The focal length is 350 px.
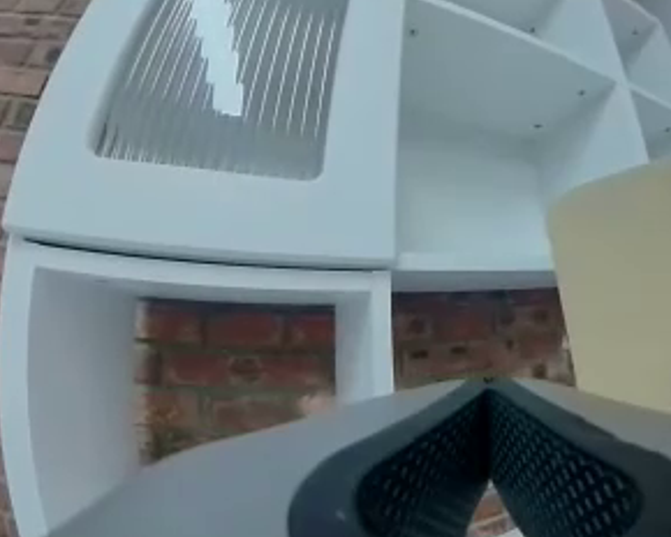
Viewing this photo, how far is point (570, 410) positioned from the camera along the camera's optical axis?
78 mm

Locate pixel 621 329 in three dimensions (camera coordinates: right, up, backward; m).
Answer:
(0.164, -0.046, -0.163)

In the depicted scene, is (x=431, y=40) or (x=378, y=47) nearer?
(x=378, y=47)

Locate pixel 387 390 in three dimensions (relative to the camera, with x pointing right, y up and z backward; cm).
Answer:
(3.6, -9.5, -27.8)

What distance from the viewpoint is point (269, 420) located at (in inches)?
21.94

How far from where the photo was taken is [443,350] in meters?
0.616

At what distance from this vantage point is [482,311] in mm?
635

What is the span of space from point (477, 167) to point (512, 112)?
0.410 ft

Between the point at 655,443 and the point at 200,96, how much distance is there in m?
0.342

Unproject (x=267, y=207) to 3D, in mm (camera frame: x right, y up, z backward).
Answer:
(-51, 43, -269)

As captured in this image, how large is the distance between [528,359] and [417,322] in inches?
10.08

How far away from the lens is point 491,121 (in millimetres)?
569

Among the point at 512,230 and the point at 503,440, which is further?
the point at 512,230

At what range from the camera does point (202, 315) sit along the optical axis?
0.564 meters

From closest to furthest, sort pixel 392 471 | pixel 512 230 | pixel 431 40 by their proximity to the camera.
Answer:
pixel 392 471 → pixel 431 40 → pixel 512 230

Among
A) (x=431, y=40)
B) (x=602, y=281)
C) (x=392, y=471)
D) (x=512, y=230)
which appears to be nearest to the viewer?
(x=392, y=471)

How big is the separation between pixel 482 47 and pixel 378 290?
0.370 metres

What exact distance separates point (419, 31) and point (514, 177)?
354mm

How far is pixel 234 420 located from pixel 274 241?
390 millimetres

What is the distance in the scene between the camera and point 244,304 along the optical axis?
572 millimetres

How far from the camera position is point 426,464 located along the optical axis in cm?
8.3

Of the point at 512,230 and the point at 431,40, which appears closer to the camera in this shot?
the point at 431,40

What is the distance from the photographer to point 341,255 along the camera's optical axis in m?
0.272
